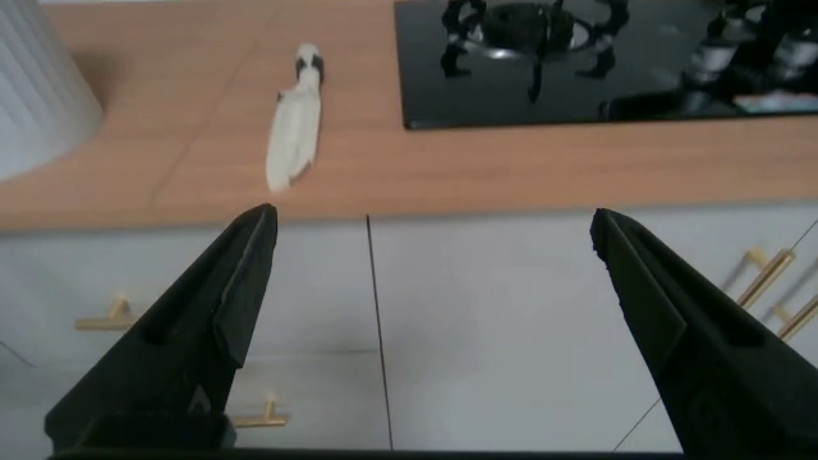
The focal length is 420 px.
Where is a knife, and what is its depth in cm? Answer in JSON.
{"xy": [297, 120], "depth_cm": 34.0}
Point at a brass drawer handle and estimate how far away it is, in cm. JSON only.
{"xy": [776, 266], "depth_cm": 36.9}
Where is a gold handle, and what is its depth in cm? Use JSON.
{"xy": [269, 421], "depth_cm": 60.4}
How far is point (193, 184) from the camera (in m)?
0.297
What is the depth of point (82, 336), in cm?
43.7
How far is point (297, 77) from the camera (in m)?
0.409
